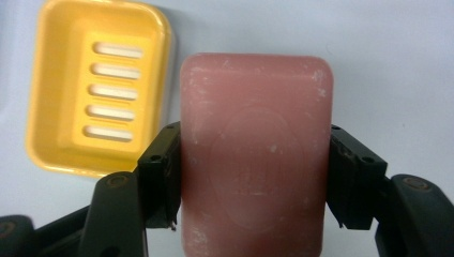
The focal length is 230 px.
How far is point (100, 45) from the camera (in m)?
0.189
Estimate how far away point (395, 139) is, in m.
0.201
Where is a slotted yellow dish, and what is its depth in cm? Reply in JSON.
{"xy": [104, 40], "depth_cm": 18.9}
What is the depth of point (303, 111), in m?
0.065
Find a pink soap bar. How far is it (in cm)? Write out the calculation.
Location: (257, 96)
Edge pixels: (182, 155), (328, 155)
Apparent size = 328 - 182 = 146 px
Actual size ~ 4.5 cm
Depth = focal length * actual size / apparent size = 230 * 4.5 / 146 = 7.1 cm
